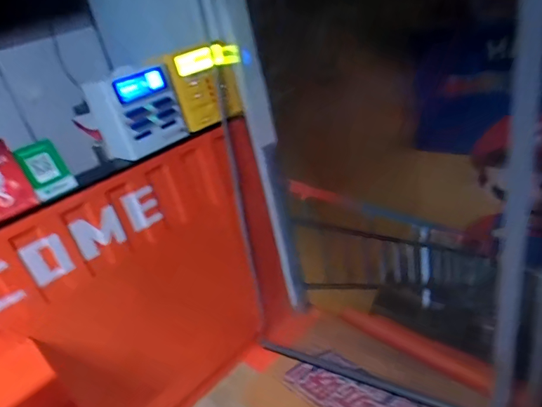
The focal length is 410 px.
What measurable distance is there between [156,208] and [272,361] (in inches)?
35.69

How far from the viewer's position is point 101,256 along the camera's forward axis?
4.337 feet

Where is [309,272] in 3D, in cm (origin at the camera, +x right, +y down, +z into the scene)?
(19.7, 34.9, 206.0)

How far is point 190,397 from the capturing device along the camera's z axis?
65.65 inches

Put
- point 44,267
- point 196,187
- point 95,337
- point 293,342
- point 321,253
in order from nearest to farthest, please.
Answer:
point 44,267, point 95,337, point 196,187, point 293,342, point 321,253

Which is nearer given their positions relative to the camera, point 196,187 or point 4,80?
point 196,187

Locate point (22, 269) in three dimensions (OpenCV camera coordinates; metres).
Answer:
(-0.709, 0.190, 1.167)

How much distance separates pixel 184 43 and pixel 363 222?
136.4 cm

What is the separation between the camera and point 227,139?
156.7 centimetres

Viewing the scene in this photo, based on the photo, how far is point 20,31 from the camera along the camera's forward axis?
2042 mm

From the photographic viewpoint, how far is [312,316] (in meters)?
2.049

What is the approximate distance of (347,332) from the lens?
1.835m

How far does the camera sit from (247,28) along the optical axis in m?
1.482

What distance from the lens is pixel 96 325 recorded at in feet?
4.420

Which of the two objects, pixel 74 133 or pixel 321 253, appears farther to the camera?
pixel 74 133

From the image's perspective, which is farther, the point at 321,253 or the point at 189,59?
the point at 321,253

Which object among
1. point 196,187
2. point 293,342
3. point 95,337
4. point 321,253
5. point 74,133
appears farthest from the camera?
point 74,133

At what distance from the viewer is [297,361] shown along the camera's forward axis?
1835 mm

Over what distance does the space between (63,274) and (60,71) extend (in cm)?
144.5

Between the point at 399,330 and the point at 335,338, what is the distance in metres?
0.638

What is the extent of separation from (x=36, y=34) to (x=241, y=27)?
1.301 meters

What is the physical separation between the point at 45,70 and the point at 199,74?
1.203m

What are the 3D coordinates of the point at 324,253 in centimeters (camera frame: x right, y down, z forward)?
(27.4, 26.0, 211.2)
